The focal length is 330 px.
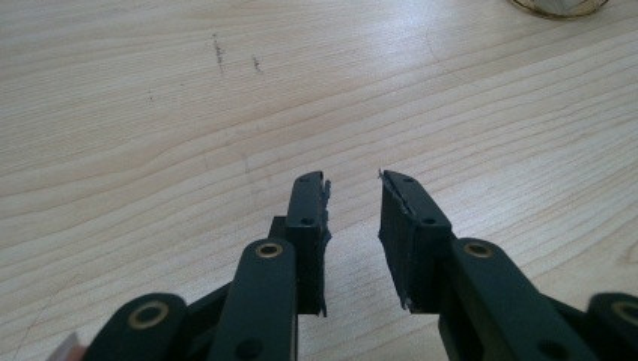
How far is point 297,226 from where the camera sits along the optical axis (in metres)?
0.08

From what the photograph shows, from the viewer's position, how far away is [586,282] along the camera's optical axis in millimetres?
129

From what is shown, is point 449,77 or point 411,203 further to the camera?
point 449,77

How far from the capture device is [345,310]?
12.6 cm

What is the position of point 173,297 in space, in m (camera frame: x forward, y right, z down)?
(0.063, -0.028, 0.023)

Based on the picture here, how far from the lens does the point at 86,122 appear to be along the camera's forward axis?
0.18 m

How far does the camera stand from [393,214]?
9.1 cm

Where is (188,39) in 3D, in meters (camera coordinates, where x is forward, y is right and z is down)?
(0.208, -0.083, -0.090)

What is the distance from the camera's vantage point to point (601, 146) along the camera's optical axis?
16.0cm

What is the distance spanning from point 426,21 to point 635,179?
0.14 m

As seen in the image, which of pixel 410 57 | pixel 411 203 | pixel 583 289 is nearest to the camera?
pixel 411 203

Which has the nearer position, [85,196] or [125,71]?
[85,196]

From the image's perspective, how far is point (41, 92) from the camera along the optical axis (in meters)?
0.19

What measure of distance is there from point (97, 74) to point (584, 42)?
297mm

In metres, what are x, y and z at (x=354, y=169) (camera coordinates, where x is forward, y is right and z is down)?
(0.157, 0.018, -0.005)

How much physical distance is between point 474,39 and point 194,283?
209mm

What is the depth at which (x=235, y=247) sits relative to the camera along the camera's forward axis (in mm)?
139

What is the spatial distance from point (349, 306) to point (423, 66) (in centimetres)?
14.1

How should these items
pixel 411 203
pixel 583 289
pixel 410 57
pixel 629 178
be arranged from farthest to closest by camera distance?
pixel 410 57
pixel 629 178
pixel 583 289
pixel 411 203

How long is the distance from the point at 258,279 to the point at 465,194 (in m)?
0.12

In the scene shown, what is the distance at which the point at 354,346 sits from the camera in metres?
0.12

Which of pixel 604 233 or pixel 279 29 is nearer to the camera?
pixel 604 233

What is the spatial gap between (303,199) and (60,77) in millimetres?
194
